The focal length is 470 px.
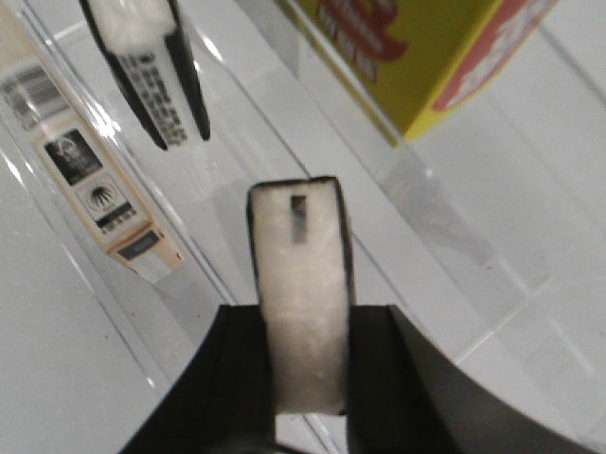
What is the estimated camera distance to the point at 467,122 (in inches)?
12.56

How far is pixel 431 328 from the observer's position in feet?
0.915

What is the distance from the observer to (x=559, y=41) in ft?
1.128

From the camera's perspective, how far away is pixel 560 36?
34.5 cm

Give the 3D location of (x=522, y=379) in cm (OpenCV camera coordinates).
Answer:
(13.0, 9.6, 27.6)

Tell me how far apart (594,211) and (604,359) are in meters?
0.094

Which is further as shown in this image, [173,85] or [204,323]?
[204,323]

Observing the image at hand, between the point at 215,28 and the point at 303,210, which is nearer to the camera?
the point at 303,210

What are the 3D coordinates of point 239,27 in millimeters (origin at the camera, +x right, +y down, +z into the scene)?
(-42, -128, 320)

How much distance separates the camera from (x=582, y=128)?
326 mm

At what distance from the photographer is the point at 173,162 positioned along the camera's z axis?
0.942 ft

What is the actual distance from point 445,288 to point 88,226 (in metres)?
0.203

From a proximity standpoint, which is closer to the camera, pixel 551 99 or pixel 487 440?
pixel 487 440

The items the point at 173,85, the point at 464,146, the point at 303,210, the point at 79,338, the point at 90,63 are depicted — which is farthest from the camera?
the point at 464,146

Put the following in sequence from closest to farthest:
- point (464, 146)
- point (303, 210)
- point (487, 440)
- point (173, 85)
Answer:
1. point (487, 440)
2. point (303, 210)
3. point (173, 85)
4. point (464, 146)

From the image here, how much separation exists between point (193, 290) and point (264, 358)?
0.615 ft

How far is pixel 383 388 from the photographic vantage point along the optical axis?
3.32 inches

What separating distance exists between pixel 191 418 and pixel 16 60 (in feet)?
0.627

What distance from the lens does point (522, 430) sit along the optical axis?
0.070 metres

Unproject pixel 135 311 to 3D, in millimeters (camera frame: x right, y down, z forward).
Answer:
(-93, 54, 265)

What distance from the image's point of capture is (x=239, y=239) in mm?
281

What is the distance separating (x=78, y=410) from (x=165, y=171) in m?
0.140

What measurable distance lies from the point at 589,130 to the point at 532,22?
0.863 ft
